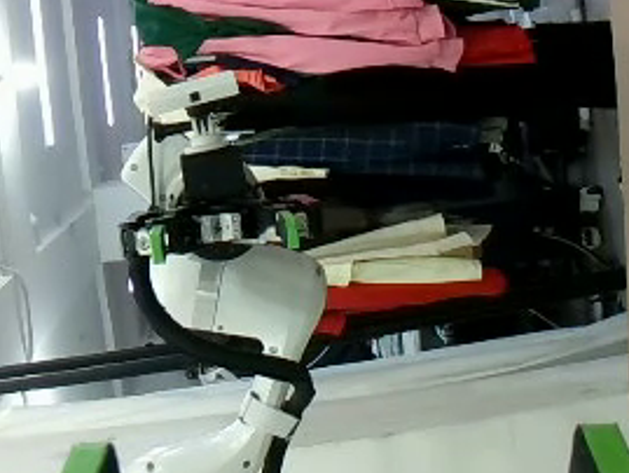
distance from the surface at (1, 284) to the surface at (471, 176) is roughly 2.76 m
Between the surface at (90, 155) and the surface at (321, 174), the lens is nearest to the surface at (321, 174).
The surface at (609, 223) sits 2.98 m from the camera.
